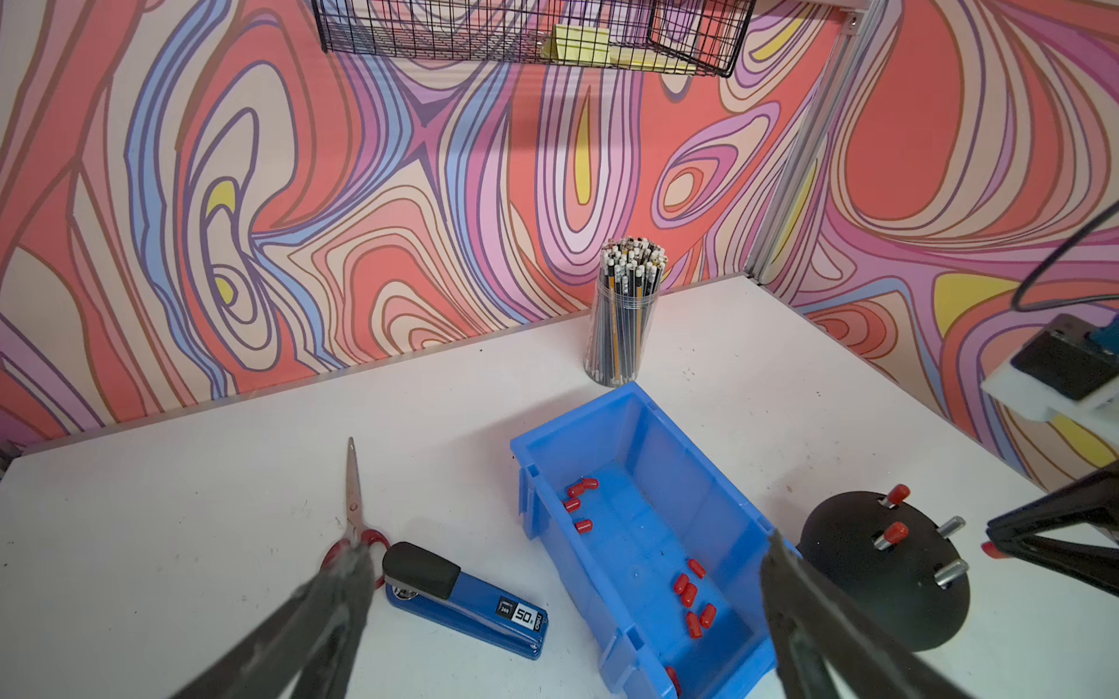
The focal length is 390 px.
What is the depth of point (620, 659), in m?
0.278
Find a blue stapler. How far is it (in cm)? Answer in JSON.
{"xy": [467, 596], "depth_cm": 32.5}
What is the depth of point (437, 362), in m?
0.588
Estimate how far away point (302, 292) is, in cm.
50.3
